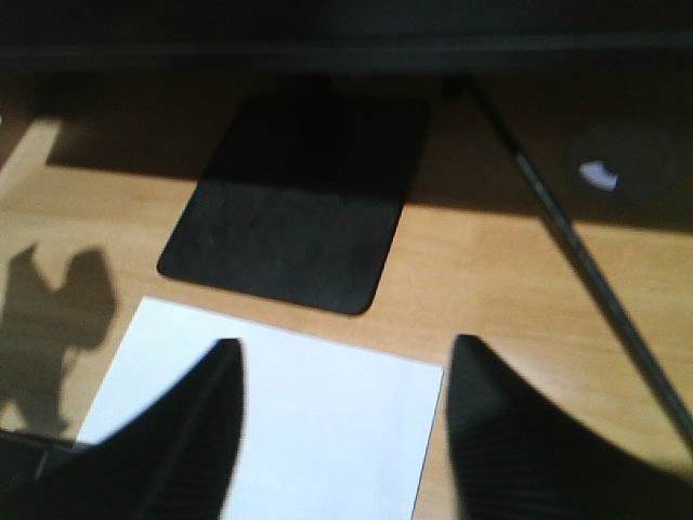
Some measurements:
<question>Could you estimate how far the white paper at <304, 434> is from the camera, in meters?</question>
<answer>Roughly 0.301 meters.</answer>
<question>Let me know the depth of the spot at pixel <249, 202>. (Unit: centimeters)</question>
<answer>Close to 42.3 centimeters.</answer>
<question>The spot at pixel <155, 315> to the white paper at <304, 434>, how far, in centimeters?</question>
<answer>Approximately 14.8 centimeters.</answer>
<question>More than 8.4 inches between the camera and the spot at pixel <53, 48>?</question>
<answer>yes</answer>
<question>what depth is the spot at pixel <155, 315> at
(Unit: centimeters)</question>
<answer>The camera is 38.0 centimeters from the spot at pixel <155, 315>.</answer>
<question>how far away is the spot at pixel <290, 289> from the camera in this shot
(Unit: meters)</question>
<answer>About 0.362 meters from the camera.</answer>
